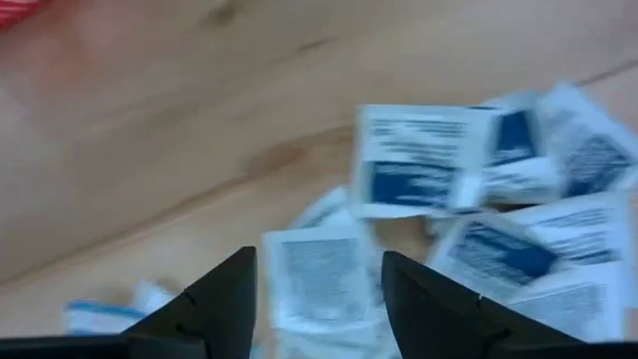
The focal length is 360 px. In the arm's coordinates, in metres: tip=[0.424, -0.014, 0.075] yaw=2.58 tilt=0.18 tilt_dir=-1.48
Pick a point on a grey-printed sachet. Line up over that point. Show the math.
Grey-printed sachet: at (314, 276)
Going straight down, the gripper lands at: (326, 225)
Error right in the picture ≈ -0.005 m
Error up in the picture ≈ -0.022 m
Picture right, in the arm's axes = (cos(yaw), sin(yaw)) = (cos(2.58), sin(2.58)) = (-0.846, 0.533)
Picture up, in the arm's axes = (-sin(yaw), cos(yaw)) = (-0.533, -0.846)
Move = error right · picture right + error up · picture up = -0.005 · (-0.846, 0.533) + (-0.022) · (-0.533, -0.846) = (0.016, 0.016) m
New position = tip + move = (0.424, -0.014) + (0.016, 0.016) = (0.440, 0.002) m
Distance to move = √(0.016² + 0.016²) = 0.023 m
Lined up before moving (within 0.02 m)? 0.023 ≥ 0.02, so no
